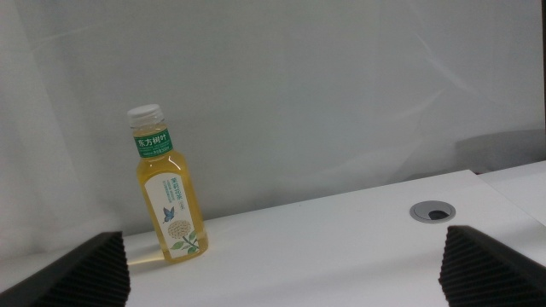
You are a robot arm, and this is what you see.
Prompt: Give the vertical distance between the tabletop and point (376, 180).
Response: 0.000 m

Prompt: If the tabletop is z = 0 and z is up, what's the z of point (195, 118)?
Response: 0.167 m

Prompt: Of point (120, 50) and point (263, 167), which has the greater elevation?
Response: point (120, 50)

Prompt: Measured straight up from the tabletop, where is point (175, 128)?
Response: 0.157 m

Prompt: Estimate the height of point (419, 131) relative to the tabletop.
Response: 0.073 m

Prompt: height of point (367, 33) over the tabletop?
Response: 0.242 m

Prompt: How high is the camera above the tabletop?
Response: 0.290 m

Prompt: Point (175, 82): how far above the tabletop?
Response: 0.226 m

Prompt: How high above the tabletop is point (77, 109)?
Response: 0.213 m

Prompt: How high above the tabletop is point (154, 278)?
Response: 0.000 m

